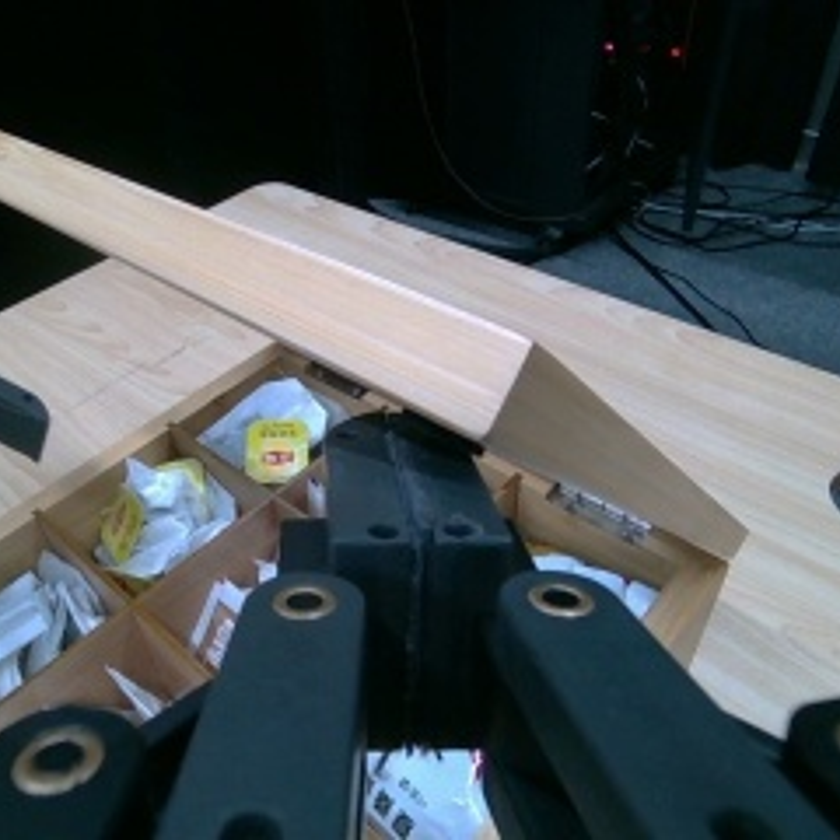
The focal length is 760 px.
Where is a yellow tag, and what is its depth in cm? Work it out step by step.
Pixel: (278, 449)
Endpoints: (246, 451), (306, 451)
Size in the image = 306 - 246 = 60 px
True size: about 2.7 cm
Distance from the camera = focal length * true size / size in the image = 760 * 2.7 / 60 = 34.2 cm
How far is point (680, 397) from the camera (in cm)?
43.5
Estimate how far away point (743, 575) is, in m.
0.343
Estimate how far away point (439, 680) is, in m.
0.079
